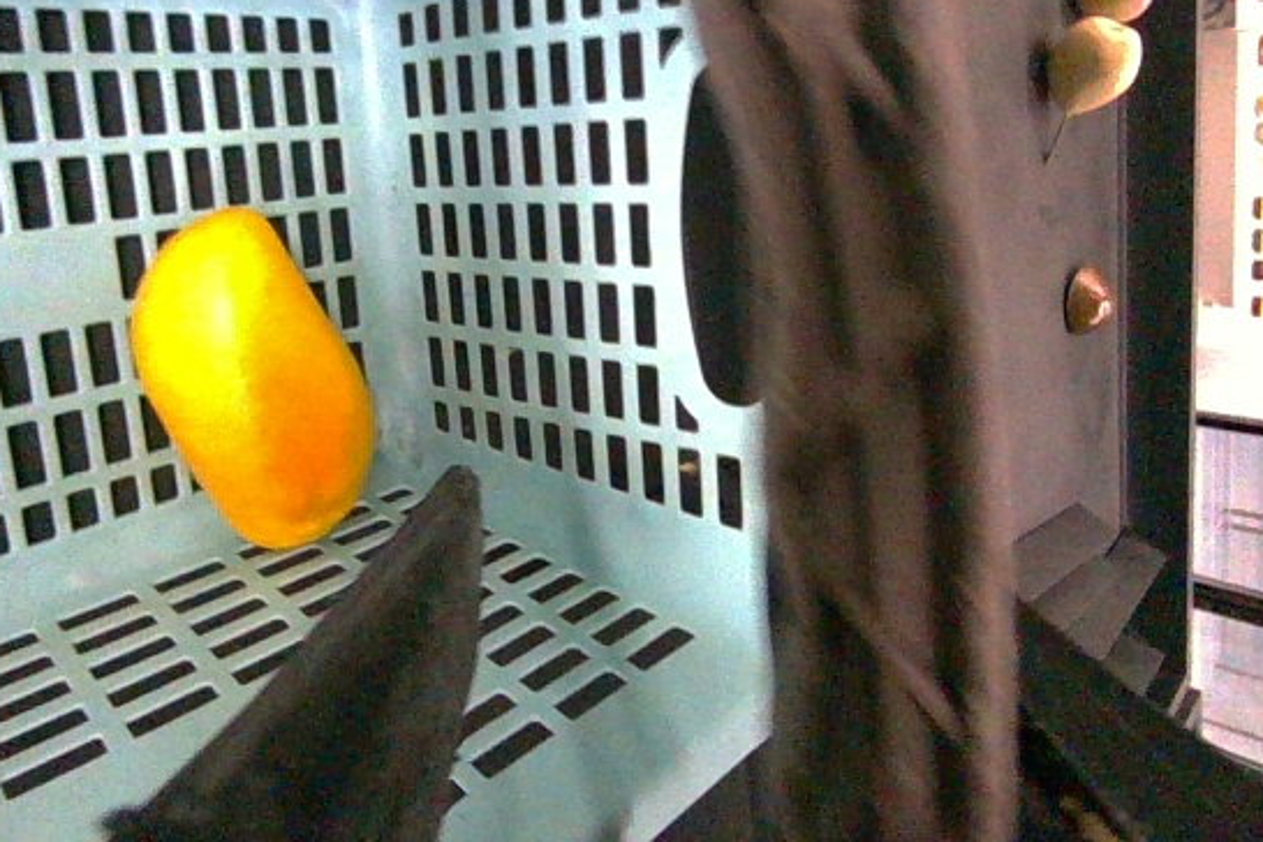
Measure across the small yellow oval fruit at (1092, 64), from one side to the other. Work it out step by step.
True span ≈ 7.5 cm
Opposite edges: (1060, 37), (1122, 89)
Span in pixels = √((1122 − 1060)² + (89 − 37)²) = 81 px
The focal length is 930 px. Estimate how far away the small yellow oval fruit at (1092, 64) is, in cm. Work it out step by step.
Depth = focal length × true span ÷ span in pixels = 930 × 7.5 ÷ 81 = 86.1 cm
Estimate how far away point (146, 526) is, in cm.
31.3
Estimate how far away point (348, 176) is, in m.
0.356
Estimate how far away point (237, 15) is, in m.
0.319
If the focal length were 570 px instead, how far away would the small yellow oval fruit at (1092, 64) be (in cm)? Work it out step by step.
Depth = focal length × true span ÷ span in pixels = 570 × 7.5 ÷ 81 = 52.8 cm
